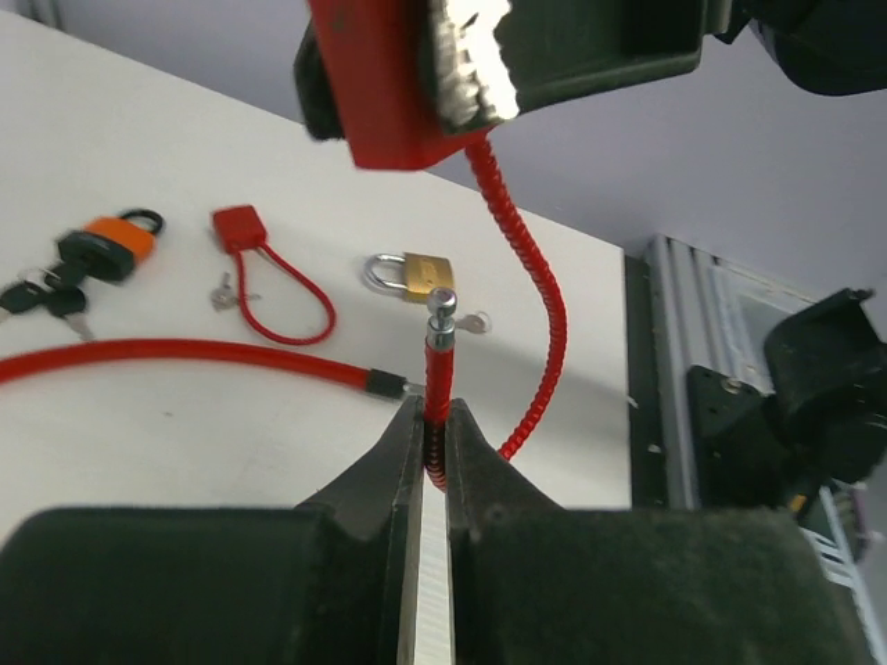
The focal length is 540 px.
Which direction, right or left as seen in the image, should the brass padlock at (423,273) be nudged to get it closer to the key at (65,304)?
[a] right
[b] left
Answer: b
If a pan meant to centre the key at (65,304) went the right way but far too far, which edge of the view would the key at (65,304) drift toward, right or left?
[a] right
[b] left
Answer: a
